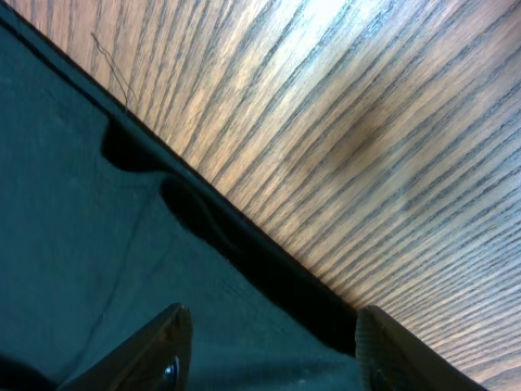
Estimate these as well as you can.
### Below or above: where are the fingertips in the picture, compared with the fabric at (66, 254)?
Below

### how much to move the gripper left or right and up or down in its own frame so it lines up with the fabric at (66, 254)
5.4 inches left and 2.5 inches down

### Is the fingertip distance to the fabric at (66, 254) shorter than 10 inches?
Yes

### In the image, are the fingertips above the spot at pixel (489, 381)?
Yes

